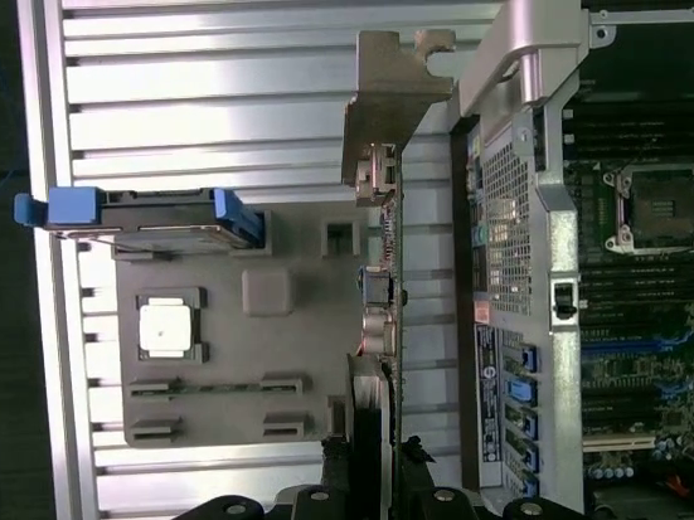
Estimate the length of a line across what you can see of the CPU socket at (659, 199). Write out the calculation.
True span ≈ 7.5 cm
Endpoints: (659, 165), (661, 253)
Span in the image = √((661 − 659)² + (253 − 165)²) = 88 px
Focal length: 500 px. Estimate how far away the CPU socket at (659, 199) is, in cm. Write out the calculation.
Distance = focal length × true span / span in the image = 500 × 7.5 / 88 = 42.6 cm
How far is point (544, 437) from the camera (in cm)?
28.7
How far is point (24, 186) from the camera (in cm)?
125.7
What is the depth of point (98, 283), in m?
0.432
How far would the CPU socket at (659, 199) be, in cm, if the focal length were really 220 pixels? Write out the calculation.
Distance = focal length × true span / span in the image = 220 × 7.5 / 88 = 18.8 cm
